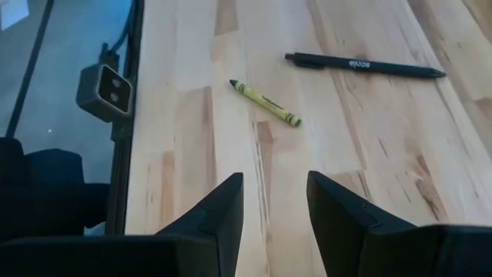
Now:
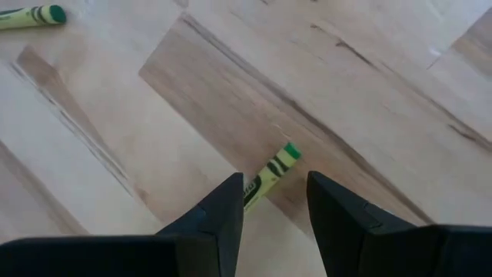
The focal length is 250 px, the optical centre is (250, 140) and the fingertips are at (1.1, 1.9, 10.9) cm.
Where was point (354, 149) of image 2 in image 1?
out of view
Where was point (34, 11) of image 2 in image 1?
[289, 115]
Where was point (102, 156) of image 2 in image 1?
[262, 200]
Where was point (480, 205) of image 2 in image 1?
out of view
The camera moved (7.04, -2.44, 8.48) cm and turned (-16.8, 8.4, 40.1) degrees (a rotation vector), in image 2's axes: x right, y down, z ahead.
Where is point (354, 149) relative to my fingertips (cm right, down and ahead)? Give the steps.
Match in image 1: out of view, so can't triangulate
Depth: about 10.9 cm
Right of the camera = (x - centre x) * depth / focal length = (354 - 250) * 10.9 / 250 = 4.5 cm
Down from the camera = (y - centre y) * depth / focal length = (149 - 140) * 10.9 / 250 = 0.4 cm
Offset = (right, down, depth) - fingertips = (4.5, 0.4, 10.9) - (1.1, 1.9, 10.9) = (3.4, -1.5, 0.0) cm
Would the fingertips close on that exact spot? maybe
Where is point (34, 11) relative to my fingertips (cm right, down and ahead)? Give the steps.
Match in image 1: (289, 115)
Lens distortion: small
Corrected for the turn = (289, 115) rotated by (16.8, -8.4, -40.1) degrees = (203, 34)
Parallax in x = 203 - 34 = 169 px
Pixels from centre = 203 - 250 = -47 px
Depth = (focal length * move right - pixels from centre * move ahead) / parallax = (250 * 7.04 - (-47) * 8.48) / 169 = (1760 - (-398.56)) / 169 = 2158.56 / 169 = 12.8 cm
Right of the camera = (x - centre x) * depth / focal length = (34 - 250) * 12.8 / 250 = -11.1 cm
Down from the camera = (y - centre y) * depth / focal length = (11 - 140) * 12.8 / 250 = -6.6 cm
Offset = (right, down, depth) - fingertips = (-11.1, -6.6, 12.8) - (1.1, 1.9, 10.9) = (-12.2, -8.5, 1.9) cm
Would the fingertips close on that exact spot? no
